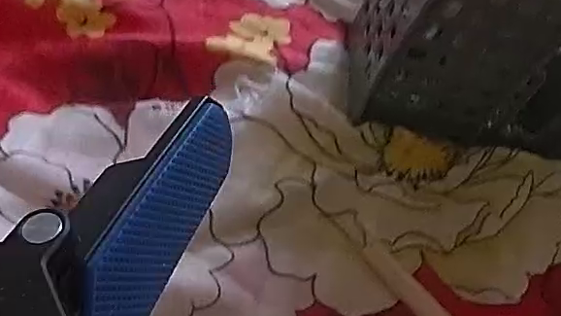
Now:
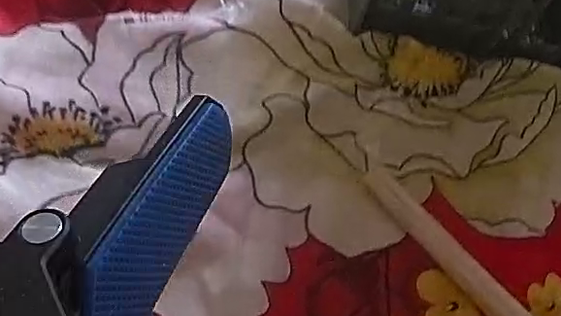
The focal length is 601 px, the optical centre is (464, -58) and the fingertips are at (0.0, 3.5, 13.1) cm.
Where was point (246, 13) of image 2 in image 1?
[260, 104]
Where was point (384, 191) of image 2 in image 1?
[379, 262]
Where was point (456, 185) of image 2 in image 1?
[442, 258]
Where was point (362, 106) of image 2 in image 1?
[361, 188]
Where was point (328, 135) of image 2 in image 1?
[331, 213]
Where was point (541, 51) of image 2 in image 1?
[521, 139]
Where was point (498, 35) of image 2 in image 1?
[483, 125]
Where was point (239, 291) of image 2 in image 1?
out of view
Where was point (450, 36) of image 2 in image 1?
[440, 126]
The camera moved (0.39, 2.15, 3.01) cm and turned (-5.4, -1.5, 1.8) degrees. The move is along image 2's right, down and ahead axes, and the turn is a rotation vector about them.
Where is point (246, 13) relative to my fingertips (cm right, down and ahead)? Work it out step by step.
Match in image 1: (260, 104)
Lens distortion: too large to triangulate
Estimated depth ≈ 21.0 cm
Right of the camera ≈ -8.0 cm
Down from the camera ≈ 2.6 cm
Offset = (right, down, depth) - fingertips = (-8.0, 2.6, 21.0) - (0.0, 3.5, 13.1) = (-8.0, -0.9, 7.9) cm
Between the fingers? no
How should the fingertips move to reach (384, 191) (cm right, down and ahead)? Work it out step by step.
Match in image 1: (379, 262)
Lens distortion: too large to triangulate
Estimated depth ≈ 19.4 cm
Right of the camera ≈ -2.8 cm
Down from the camera ≈ 8.6 cm
Offset = (right, down, depth) - fingertips = (-2.8, 8.6, 19.4) - (0.0, 3.5, 13.1) = (-2.8, 5.1, 6.3) cm
Between the fingers? no
